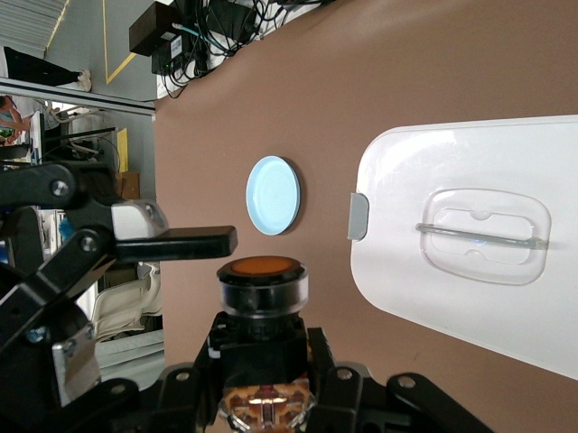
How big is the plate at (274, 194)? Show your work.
Actual span ≈ 18.2 cm
Edge pixels: (272, 156), (272, 234)
Apparent span = 234 - 156 = 78 px
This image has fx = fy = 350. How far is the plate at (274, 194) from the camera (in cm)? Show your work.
Depth = focal length · actual span / apparent span = 350 · 18.2 / 78 = 81.7 cm
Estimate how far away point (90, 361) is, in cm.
14.4
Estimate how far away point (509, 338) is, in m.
0.350
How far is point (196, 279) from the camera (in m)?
1.139
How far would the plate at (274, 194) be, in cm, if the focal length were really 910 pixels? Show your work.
Depth = focal length · actual span / apparent span = 910 · 18.2 / 78 = 212.3 cm
